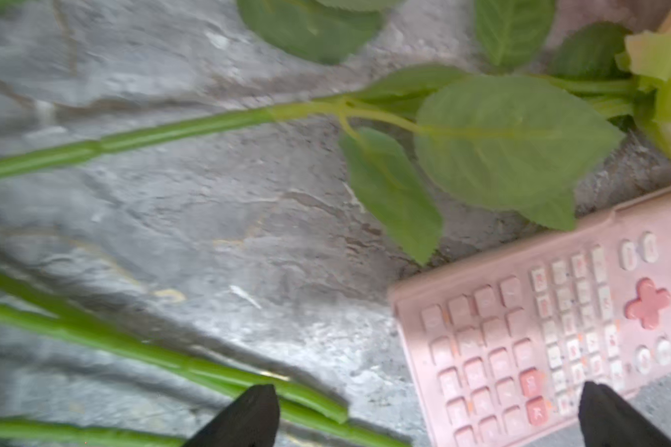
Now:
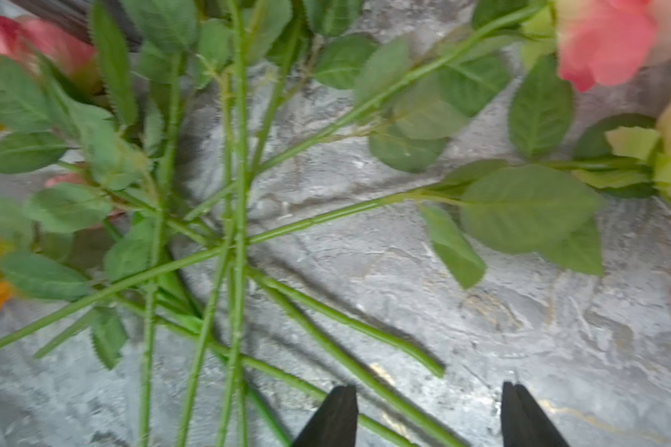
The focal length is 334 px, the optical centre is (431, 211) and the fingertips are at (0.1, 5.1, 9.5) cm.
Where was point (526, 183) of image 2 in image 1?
[512, 102]
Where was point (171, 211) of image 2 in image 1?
out of view
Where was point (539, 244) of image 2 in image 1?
[535, 194]
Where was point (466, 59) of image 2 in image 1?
out of view
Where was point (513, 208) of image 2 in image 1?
[495, 139]
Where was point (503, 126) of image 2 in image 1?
[469, 11]
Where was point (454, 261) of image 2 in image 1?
[407, 213]
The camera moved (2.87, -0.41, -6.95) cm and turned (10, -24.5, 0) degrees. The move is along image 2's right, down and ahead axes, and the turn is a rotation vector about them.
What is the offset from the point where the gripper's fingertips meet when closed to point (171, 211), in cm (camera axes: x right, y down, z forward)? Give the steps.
Match in image 1: out of view, so can't triangulate
Depth by eye ≈ 23.6 cm
Right of the camera = (x - centre x) · depth / focal length = (171 - 431) · 23.6 / 334 = -18.4 cm
Down from the camera = (y - centre y) · depth / focal length = (211 - 211) · 23.6 / 334 = 0.0 cm
From the fingertips = (right, down, depth) - fingertips = (-18.4, 0.0, 23.6) - (0.1, 5.1, 9.5) = (-18.5, -5.1, 14.1) cm
Is that point where the fingertips would close? no
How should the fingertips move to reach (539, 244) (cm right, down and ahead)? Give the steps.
Match in image 1: (535, 194)
Lens distortion: small
With the camera's turn undone = (535, 194) rotated by (-10, 24.5, 0) degrees = (732, 257)
Parallax in x = 732 - 539 = 193 px
Pixels from centre = 732 - 431 = 301 px
Depth = (focal length · move right - pixels from centre · move ahead) / parallax = (334 · 2.87 - 301 · (-6.95)) / 193 = (958.58 - (-2091.95)) / 193 = 3050.53 / 193 = 15.8 cm
Right of the camera ≈ 5.1 cm
Down from the camera ≈ 1.4 cm
From the fingertips = (right, down, depth) - fingertips = (5.1, 1.4, 15.8) - (0.1, 5.1, 9.5) = (5.0, -3.7, 6.3) cm
Is that point where the fingertips would close? no
